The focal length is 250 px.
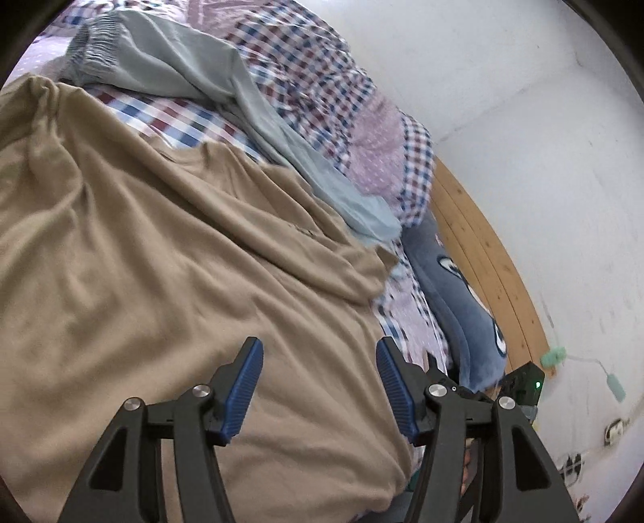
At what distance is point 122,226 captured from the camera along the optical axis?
0.120 m

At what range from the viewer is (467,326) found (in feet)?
2.136

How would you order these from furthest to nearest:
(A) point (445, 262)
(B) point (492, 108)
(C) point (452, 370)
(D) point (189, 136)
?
(B) point (492, 108) > (A) point (445, 262) > (C) point (452, 370) > (D) point (189, 136)

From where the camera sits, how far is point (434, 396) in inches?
2.79

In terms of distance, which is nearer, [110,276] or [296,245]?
[110,276]

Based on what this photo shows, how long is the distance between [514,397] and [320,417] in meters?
0.239

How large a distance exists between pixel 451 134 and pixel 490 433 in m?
1.788

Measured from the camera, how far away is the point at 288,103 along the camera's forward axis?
54.4 cm

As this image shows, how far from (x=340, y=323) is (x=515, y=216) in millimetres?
1204

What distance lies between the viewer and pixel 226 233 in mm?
199

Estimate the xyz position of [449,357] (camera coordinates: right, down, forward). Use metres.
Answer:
(0.393, 0.233, 0.637)

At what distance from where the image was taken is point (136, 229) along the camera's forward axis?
0.416ft

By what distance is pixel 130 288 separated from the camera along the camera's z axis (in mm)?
117

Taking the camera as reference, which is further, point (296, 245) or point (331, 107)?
point (331, 107)

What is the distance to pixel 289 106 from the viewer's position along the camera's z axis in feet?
1.786

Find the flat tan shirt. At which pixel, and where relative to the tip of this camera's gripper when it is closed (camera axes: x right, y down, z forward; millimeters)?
[161,282], offset (-99, -33, 5)

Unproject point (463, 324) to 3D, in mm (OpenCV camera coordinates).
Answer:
(453, 140, 662)

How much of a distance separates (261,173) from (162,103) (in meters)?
0.201
